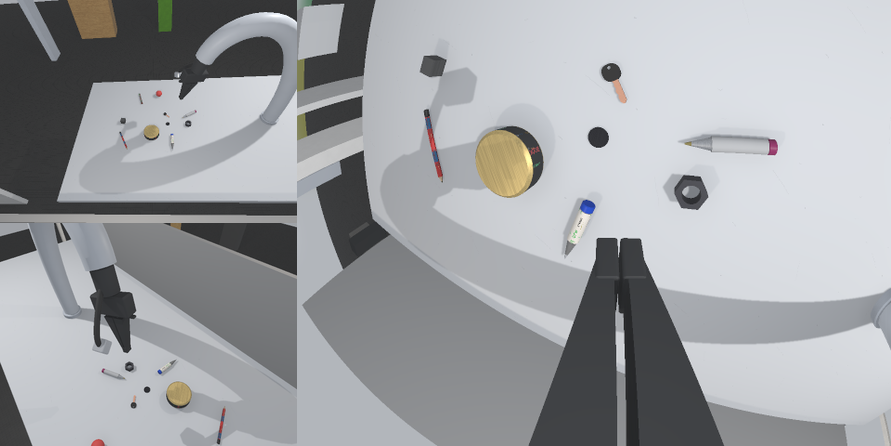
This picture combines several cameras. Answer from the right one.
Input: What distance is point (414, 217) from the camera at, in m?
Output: Approximately 0.452 metres.
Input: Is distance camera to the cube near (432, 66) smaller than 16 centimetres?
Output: no
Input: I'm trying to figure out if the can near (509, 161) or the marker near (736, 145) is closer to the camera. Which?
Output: The marker is in front.
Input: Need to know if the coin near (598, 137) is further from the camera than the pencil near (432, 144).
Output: no
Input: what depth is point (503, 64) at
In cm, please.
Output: I'd estimate 26.2 centimetres.
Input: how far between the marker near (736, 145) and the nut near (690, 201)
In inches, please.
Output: roughly 3.1 inches
